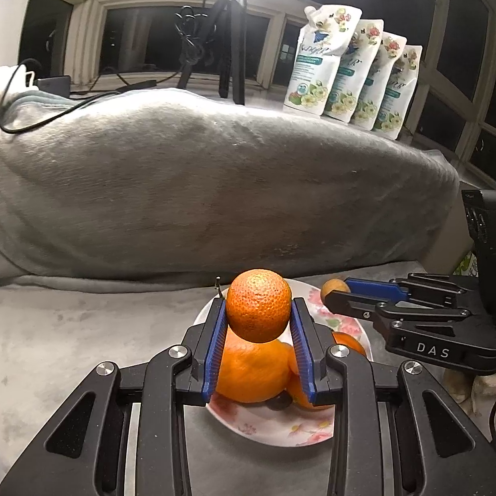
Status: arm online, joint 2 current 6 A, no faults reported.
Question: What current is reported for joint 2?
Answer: 6 A

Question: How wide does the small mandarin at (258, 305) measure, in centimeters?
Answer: ~3.0 centimetres.

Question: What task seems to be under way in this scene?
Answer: Grippers are picking up or placing citrus fruit at a plate.

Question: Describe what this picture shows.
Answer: A black gripper with blue pads holds a small orange fruit above a floral plate of citrus, with a second gripper at the right, a grey fabric-covered surface and four white pouches by the windows behind.

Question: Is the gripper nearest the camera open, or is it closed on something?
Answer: closed on something

